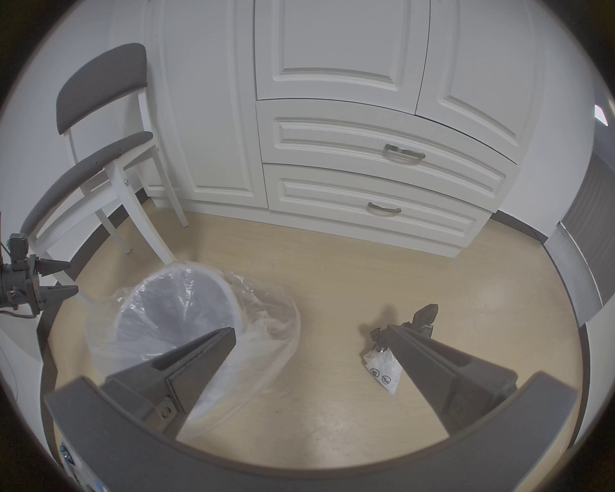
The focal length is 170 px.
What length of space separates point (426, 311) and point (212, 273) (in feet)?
1.298

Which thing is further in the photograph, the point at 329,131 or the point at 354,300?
the point at 354,300

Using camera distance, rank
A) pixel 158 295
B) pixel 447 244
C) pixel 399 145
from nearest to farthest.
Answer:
1. pixel 158 295
2. pixel 399 145
3. pixel 447 244

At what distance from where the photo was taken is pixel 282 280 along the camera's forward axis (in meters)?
0.503

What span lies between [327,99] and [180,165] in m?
0.600

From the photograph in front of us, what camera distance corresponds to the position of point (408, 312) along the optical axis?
1.412ft

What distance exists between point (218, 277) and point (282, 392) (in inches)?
11.83

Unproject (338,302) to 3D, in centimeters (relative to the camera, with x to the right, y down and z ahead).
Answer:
(9.0, 16.0, 45.6)

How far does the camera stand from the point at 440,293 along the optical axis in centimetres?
46.6

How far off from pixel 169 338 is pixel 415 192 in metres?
0.693

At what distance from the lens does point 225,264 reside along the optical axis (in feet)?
1.748

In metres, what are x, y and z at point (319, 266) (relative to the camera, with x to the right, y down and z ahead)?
(0.040, 0.064, 0.544)

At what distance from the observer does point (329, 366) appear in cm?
34.0

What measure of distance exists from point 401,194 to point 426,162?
11.9cm

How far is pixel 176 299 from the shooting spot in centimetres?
23.0

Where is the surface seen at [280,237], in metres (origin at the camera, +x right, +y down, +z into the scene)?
(-0.100, -0.034, 0.628)

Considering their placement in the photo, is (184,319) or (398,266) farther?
(398,266)

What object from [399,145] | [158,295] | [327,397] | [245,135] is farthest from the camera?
[245,135]

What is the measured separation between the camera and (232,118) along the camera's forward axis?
0.383 m

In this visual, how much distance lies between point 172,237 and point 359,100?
843 mm

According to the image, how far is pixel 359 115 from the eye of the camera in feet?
1.063

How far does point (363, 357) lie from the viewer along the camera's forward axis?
35.2 centimetres

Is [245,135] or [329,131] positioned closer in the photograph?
[329,131]
